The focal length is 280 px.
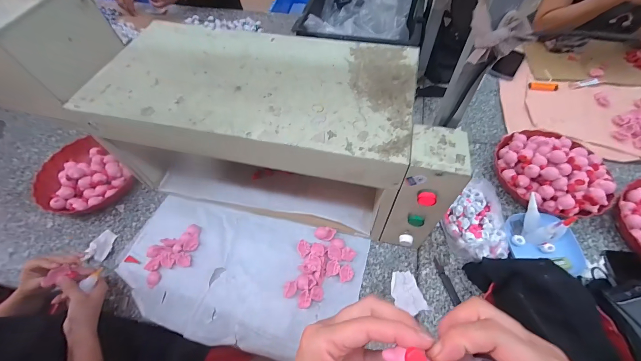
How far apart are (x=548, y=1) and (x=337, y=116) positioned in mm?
1074

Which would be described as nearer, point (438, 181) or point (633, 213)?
point (438, 181)

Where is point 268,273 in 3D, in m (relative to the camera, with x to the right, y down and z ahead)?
(-0.111, 0.198, 0.589)

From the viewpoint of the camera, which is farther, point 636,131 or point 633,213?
point 636,131

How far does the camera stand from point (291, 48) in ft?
1.805

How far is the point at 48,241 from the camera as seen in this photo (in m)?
0.650

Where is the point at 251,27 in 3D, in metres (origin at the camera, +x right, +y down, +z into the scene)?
(-0.278, -0.617, 1.114)

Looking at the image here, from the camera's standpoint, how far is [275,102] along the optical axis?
1.511 feet

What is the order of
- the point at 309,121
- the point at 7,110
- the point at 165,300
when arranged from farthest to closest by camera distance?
1. the point at 7,110
2. the point at 165,300
3. the point at 309,121

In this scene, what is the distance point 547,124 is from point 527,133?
15.6cm

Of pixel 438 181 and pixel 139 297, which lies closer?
pixel 438 181

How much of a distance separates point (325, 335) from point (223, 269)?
0.468 meters

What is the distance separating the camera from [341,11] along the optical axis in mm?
1133

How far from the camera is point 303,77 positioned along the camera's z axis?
49.7 centimetres

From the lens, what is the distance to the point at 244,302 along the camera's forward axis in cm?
55.5

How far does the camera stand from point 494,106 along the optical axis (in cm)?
84.7

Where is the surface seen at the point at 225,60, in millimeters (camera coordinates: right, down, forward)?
(-183, -231, 530)

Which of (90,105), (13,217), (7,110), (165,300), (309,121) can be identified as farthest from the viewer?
(7,110)

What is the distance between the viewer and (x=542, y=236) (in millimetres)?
596

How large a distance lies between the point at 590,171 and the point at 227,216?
0.817 metres

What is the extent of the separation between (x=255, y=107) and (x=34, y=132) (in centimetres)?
86.0

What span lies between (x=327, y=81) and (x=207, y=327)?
0.521 metres

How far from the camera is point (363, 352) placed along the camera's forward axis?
0.704 feet
